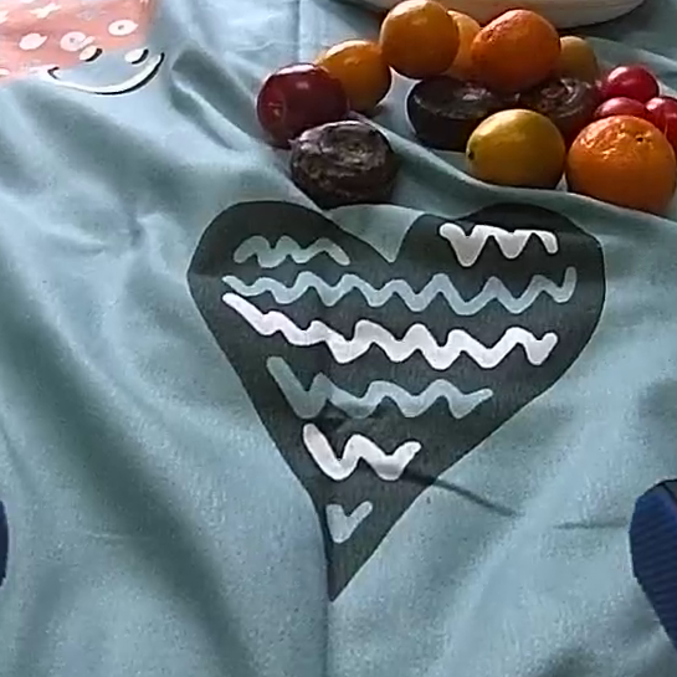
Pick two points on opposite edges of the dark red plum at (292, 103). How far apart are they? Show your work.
Real span ≈ 3.9 cm
Opposite edges: (257, 119), (340, 82)
Span in pixels = √((340 − 257)² + (119 − 82)²) = 91 px
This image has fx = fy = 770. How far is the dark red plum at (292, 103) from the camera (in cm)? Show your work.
Distance = focal length × real span / span in pixels = 770 × 3.9 / 91 = 33.0 cm
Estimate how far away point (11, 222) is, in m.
0.290
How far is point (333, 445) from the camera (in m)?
0.212
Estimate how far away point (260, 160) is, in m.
0.308
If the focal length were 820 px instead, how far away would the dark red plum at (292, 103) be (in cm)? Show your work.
Distance = focal length × real span / span in pixels = 820 × 3.9 / 91 = 35.1 cm
